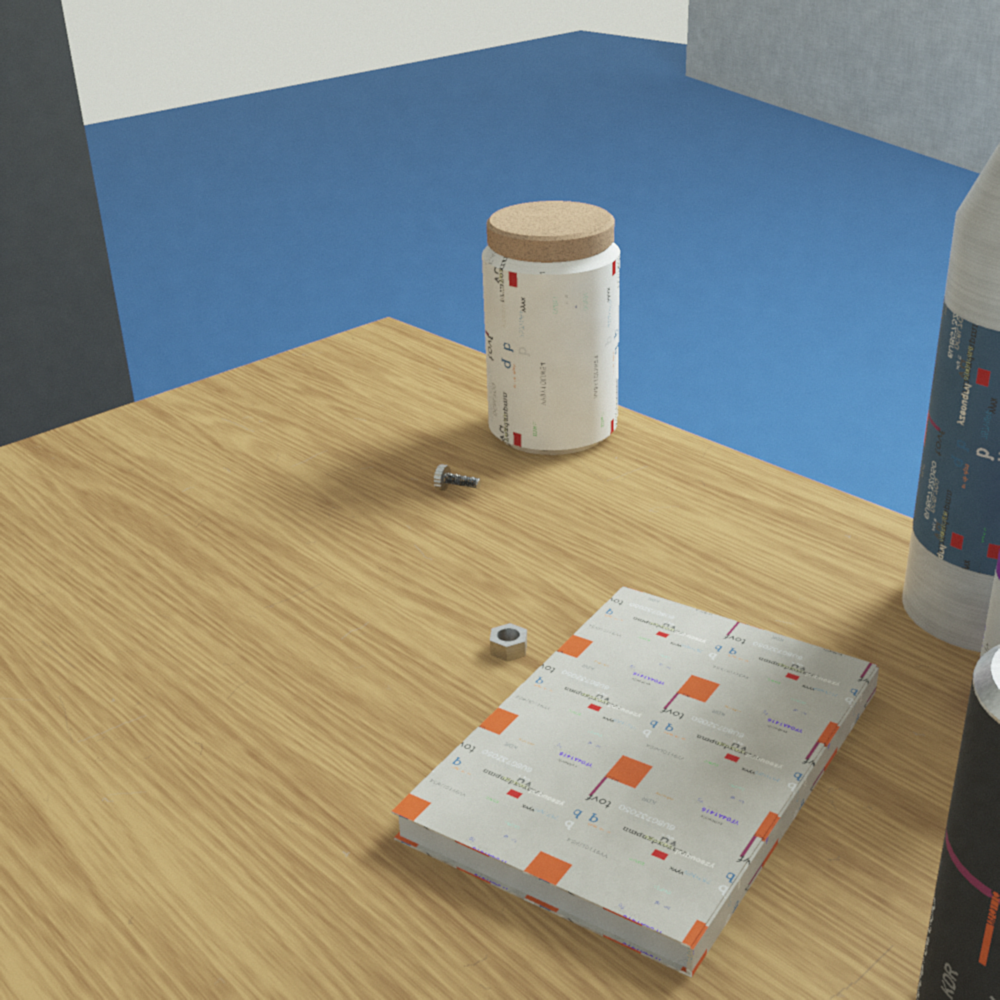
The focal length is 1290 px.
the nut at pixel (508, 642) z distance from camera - 581 mm
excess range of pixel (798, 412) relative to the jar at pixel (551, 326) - 1737 mm
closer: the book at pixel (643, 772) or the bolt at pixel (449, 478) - the book
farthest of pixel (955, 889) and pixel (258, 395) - pixel (258, 395)
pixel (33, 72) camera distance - 1327 mm
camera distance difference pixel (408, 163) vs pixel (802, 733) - 3705 mm
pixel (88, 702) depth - 566 mm
